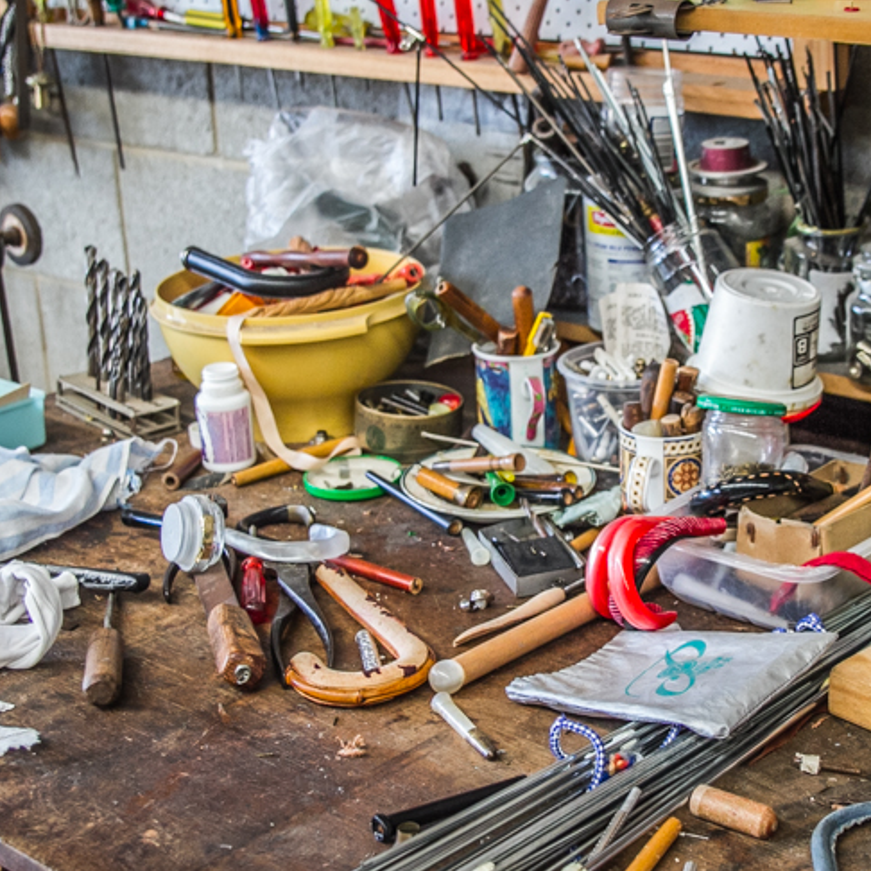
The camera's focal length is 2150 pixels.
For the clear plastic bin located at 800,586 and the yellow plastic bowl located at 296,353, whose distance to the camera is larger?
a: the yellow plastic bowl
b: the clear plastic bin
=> a
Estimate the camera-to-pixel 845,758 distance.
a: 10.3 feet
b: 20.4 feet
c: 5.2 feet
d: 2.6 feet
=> c
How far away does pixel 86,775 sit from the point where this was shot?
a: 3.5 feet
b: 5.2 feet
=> b
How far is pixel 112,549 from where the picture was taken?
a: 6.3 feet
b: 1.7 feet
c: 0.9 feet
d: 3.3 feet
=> a
